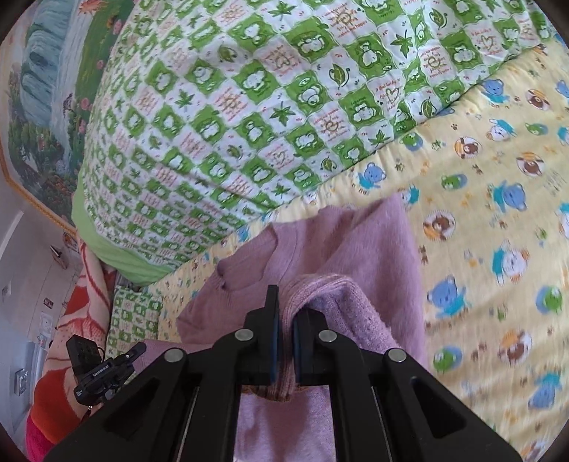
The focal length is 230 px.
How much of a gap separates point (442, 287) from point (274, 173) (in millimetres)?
243

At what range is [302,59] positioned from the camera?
17.7 cm

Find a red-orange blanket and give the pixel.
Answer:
(75, 296)

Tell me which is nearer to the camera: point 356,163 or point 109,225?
point 356,163

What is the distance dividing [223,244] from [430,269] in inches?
13.50

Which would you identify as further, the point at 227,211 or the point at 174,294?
the point at 174,294

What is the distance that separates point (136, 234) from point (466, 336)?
56.4cm

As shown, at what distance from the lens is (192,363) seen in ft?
0.214

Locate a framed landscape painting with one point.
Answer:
(38, 100)

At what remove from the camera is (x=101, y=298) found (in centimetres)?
53.0

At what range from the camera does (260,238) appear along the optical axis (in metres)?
0.340

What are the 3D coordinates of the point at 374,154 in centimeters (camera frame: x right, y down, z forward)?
(10.9, -9.3, 25.0)

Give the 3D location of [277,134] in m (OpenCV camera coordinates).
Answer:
(-0.008, -0.113, 0.250)

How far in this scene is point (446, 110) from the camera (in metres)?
0.178

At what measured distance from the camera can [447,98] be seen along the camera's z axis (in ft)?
0.555

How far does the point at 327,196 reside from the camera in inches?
11.30

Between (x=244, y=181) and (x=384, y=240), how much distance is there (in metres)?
0.208

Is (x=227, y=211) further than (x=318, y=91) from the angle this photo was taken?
Yes

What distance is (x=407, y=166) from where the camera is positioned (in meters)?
0.215

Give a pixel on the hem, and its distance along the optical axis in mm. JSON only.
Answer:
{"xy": [322, 288], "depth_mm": 107}
